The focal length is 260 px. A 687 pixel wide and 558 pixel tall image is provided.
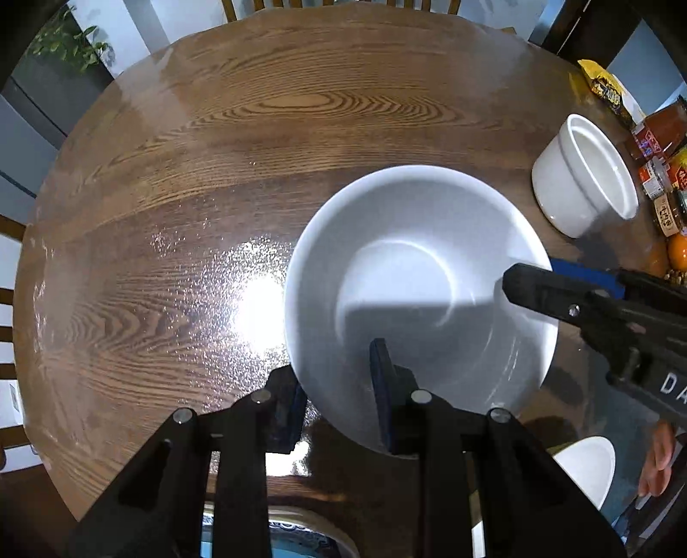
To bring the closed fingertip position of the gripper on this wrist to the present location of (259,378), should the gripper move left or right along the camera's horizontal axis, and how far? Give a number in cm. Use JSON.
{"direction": "left", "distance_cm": 4.6}

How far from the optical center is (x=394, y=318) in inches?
5.11

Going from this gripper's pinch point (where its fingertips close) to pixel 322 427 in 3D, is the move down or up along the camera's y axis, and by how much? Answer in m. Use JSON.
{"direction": "down", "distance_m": 0.044}

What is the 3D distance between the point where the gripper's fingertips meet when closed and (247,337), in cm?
5.3

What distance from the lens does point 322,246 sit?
100 millimetres

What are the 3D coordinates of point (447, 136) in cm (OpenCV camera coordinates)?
(7.6, -10.6, 16.3)

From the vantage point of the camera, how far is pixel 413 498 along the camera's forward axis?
11.4cm

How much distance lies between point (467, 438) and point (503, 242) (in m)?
0.087

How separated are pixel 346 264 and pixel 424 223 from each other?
0.043 meters

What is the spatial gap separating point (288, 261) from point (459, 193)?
0.094m

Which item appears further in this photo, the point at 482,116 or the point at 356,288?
the point at 482,116

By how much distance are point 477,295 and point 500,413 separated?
0.244 ft

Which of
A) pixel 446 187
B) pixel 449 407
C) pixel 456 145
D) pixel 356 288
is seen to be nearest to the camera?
pixel 449 407

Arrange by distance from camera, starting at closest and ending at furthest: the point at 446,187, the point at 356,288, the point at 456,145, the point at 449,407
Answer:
the point at 449,407 → the point at 446,187 → the point at 356,288 → the point at 456,145

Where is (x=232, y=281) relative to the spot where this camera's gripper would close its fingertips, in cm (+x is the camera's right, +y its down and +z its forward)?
(-6.3, -3.4, 0.8)

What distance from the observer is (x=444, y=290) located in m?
0.131

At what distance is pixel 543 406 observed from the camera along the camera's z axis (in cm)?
12.5

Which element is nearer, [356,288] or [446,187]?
[446,187]

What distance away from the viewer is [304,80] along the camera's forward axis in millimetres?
174

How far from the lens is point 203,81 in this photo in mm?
178

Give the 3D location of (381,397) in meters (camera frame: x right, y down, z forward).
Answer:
(0.012, 0.040, 0.083)

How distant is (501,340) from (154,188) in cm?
24.8

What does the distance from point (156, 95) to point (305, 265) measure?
290mm

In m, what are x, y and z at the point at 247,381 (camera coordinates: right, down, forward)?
(-0.053, 0.055, 0.128)

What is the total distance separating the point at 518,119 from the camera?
17.4 centimetres

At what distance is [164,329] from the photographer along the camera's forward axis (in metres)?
0.132

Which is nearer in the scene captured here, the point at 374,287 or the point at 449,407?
the point at 449,407
